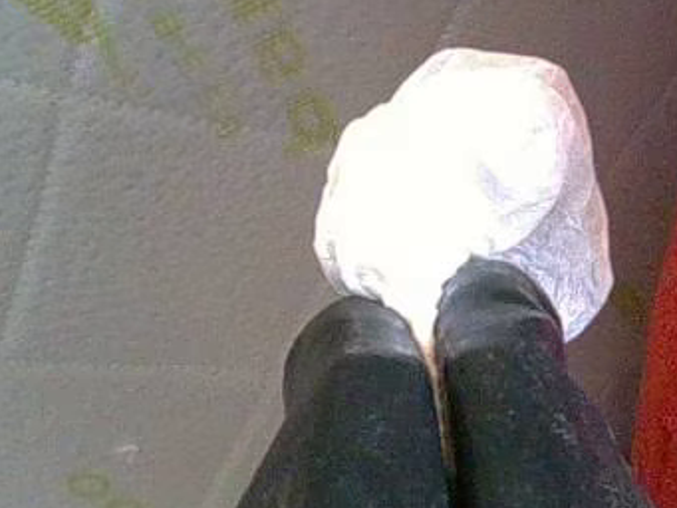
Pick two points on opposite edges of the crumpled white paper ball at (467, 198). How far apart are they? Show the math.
Real size: about 3.8 cm
Edge pixels: (316, 213), (599, 185)
Apparent size = sqrt((599 - 316)^2 + (213 - 185)^2) = 284 px
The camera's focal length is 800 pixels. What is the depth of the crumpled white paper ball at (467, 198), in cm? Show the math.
Distance from the camera = focal length * real size / apparent size = 800 * 3.8 / 284 = 10.7 cm
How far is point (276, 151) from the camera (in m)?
0.245
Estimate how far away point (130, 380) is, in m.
0.292
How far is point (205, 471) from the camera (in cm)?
34.1
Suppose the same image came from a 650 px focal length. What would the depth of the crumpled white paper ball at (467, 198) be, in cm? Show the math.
Distance from the camera = focal length * real size / apparent size = 650 * 3.8 / 284 = 8.7 cm
